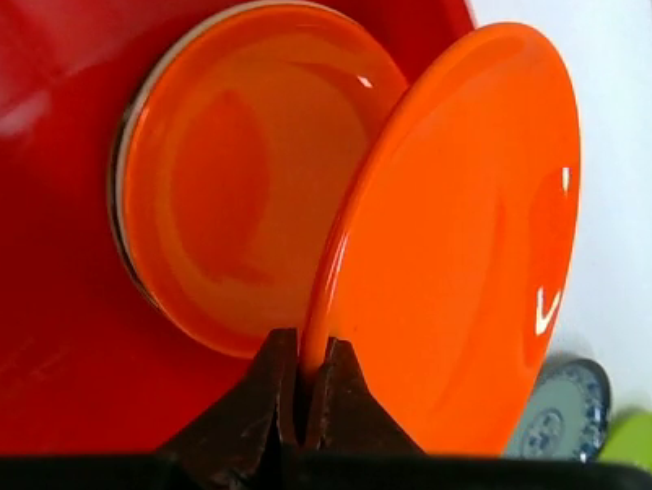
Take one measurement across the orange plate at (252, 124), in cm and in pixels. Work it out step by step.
Physical span ≈ 13.4 cm
Edge pixels: (172, 317), (310, 3)
Span in pixels = √((310 - 172)² + (317 - 3)²) = 343 px
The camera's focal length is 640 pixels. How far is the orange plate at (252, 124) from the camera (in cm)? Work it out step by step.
Depth = focal length · physical span / span in pixels = 640 · 13.4 / 343 = 25.0 cm
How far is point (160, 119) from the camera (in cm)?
23.3
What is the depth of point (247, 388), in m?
0.11
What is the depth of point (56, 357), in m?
0.27
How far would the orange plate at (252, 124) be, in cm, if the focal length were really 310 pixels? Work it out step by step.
Depth = focal length · physical span / span in pixels = 310 · 13.4 / 343 = 12.1 cm
